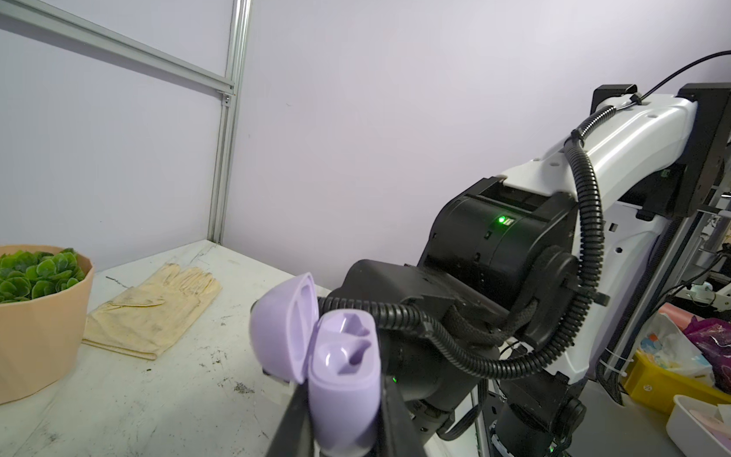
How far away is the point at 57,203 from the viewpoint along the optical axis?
456 millimetres

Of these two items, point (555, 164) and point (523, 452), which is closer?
point (555, 164)

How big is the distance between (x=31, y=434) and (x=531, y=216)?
0.484 meters

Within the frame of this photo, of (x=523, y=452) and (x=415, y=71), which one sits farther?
(x=415, y=71)

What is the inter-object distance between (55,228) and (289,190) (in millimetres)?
457

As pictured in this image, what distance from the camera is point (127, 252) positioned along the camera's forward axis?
1.977 feet

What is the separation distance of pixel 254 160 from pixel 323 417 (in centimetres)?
79.7

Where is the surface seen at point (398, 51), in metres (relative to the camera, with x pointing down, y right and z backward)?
(-0.365, 0.071, -0.654)

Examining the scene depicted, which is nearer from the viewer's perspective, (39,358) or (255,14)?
(39,358)

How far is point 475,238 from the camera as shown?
0.632 ft

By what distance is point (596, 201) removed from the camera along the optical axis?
178mm

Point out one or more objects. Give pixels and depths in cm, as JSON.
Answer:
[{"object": "lilac charging case", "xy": [342, 406], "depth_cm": 7.4}]

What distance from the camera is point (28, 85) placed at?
0.386m

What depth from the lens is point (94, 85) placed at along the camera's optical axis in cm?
46.2

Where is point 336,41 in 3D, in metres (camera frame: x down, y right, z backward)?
(-0.404, -0.069, -0.678)

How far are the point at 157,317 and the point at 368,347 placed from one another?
20.18 inches

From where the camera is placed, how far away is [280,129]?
750mm

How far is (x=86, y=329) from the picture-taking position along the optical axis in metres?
0.389
